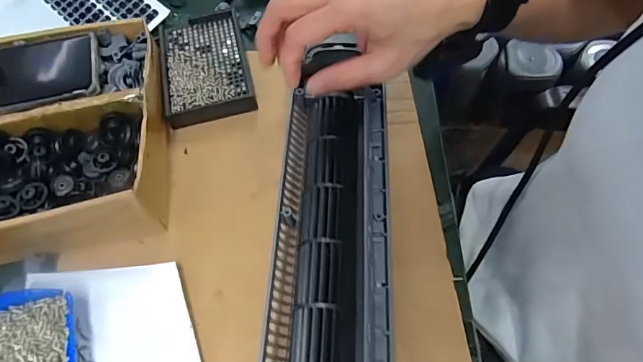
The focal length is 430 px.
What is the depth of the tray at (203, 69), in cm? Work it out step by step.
Opposite edges: (191, 19), (214, 120)
Real span ≈ 11.4 cm
Span in pixels = √((214 − 191)² + (120 − 19)²) = 104 px
Distance from the camera = focal length × real span / span in pixels = 430 × 11.4 / 104 = 47.1 cm
